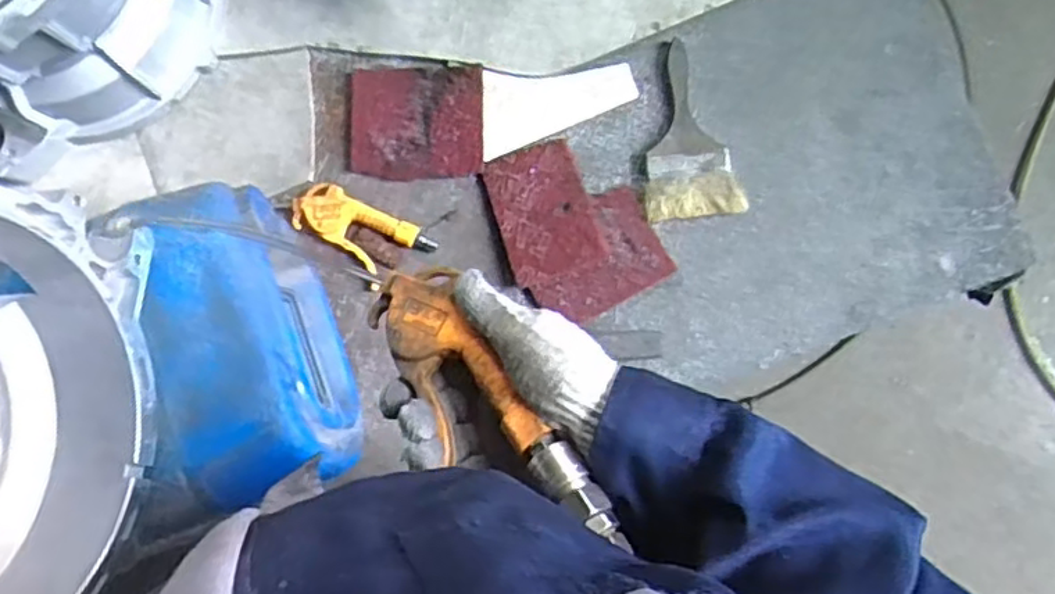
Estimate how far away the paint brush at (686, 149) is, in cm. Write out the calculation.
Edge pixels: (672, 39), (739, 214)
Real span across the view ≈ 20.6 cm
Span in the image = √((739 - 672)² + (214 - 39)²) = 187 px
Focal length ≈ 790 px
Depth = focal length × real span / span in the image = 790 × 20.6 / 187 = 87.0 cm
